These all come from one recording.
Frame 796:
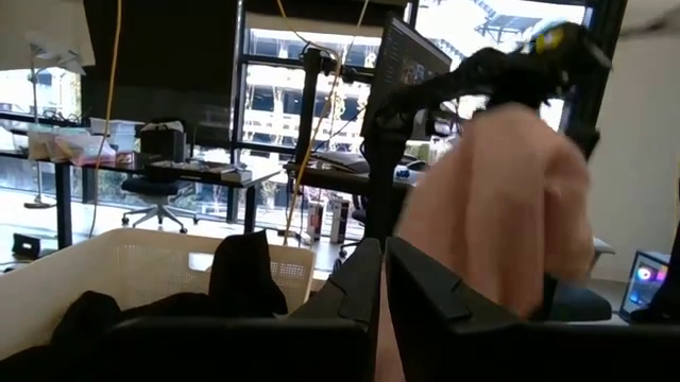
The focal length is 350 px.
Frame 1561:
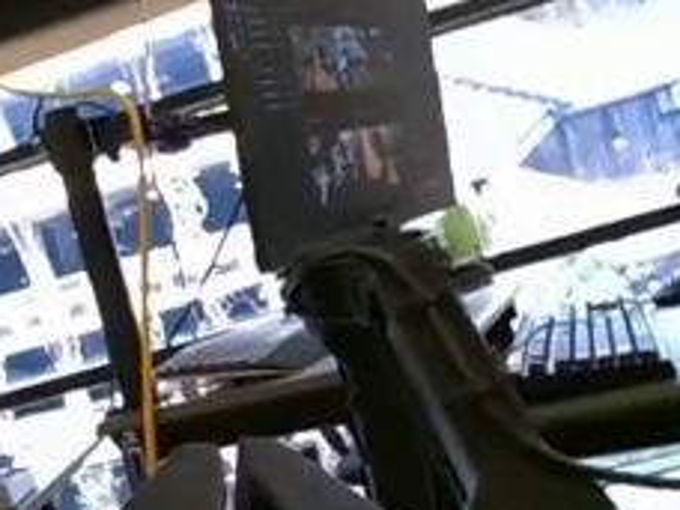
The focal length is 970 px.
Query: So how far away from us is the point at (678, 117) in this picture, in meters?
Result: 3.25 metres
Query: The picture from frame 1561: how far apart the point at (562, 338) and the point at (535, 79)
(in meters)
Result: 1.99 metres
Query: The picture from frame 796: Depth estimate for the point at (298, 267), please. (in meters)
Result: 0.65 metres
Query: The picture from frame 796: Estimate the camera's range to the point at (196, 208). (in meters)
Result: 3.37 metres
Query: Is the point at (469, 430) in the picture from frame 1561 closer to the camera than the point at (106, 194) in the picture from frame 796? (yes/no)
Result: yes
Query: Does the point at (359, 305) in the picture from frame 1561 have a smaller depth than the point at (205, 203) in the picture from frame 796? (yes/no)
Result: yes
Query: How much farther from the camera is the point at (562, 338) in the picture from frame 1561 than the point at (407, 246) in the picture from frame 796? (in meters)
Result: 1.22 metres
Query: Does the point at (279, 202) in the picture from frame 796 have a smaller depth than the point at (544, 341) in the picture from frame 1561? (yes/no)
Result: no
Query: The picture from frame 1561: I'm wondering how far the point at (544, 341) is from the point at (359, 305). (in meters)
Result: 0.75 metres
